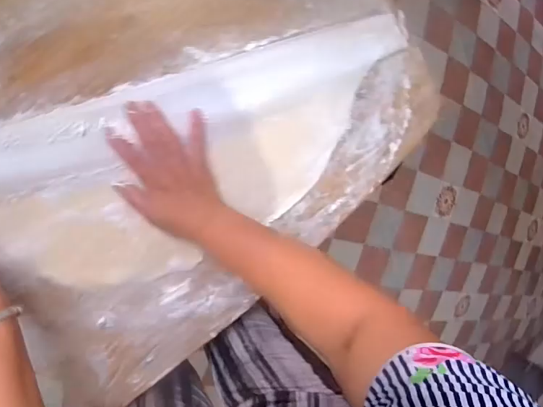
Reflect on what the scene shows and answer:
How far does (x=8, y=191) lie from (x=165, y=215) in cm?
18.5

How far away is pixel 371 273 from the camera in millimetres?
1559

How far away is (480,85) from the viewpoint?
1.588 m

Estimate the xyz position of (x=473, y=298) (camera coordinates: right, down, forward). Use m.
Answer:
(1.017, 0.464, 1.998)

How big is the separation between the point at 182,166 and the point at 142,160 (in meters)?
0.046

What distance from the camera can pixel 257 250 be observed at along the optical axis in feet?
1.521

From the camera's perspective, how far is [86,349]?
54.2 centimetres

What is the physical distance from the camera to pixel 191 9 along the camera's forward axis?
18.74 inches

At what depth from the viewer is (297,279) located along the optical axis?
1.412 ft

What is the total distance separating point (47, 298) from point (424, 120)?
62.9 centimetres

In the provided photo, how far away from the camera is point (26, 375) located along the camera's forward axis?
0.368 m

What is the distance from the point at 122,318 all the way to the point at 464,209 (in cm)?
157.0

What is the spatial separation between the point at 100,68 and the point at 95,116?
0.182 feet

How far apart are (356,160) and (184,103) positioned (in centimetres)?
28.2

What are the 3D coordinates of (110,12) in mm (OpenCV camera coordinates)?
(-171, -212, 435)

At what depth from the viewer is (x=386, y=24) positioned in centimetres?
60.0

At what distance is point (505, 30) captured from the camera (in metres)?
1.649

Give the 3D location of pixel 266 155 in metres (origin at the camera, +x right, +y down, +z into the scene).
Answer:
(-0.006, -0.061, 0.568)
